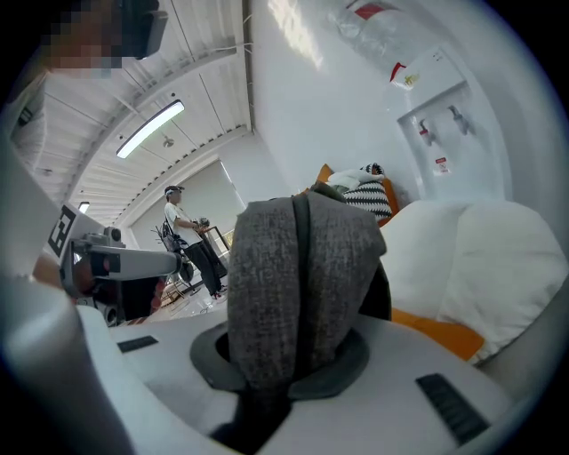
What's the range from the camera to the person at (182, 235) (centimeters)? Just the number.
151.9
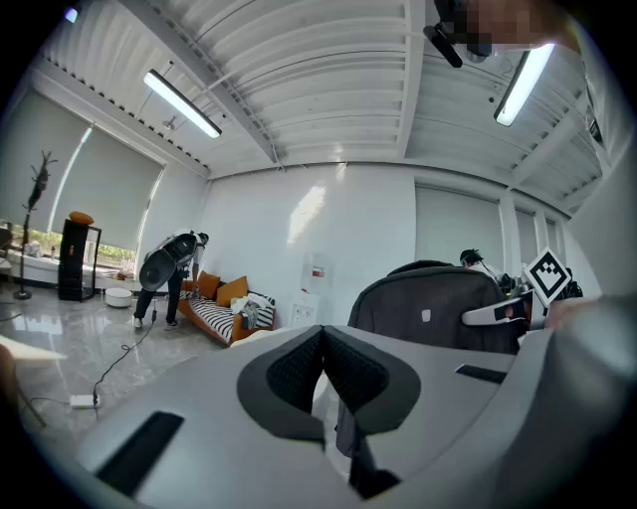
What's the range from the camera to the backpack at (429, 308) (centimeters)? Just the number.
24.9
